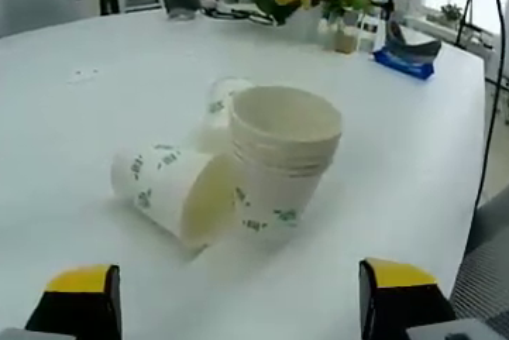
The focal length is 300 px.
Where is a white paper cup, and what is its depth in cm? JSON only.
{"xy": [181, 185], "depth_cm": 19.3}
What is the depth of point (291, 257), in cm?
21.5
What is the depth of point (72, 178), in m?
0.265
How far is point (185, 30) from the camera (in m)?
0.823
